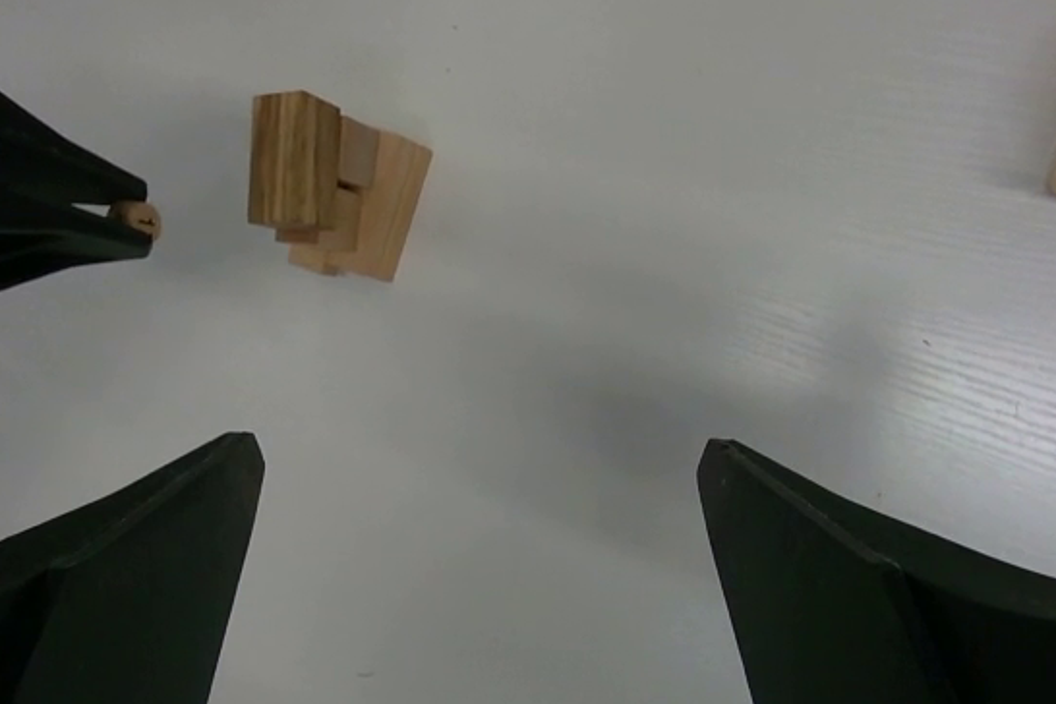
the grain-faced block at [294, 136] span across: 0.04 m
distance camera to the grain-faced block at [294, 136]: 0.34 m
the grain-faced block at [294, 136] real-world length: 0.06 m
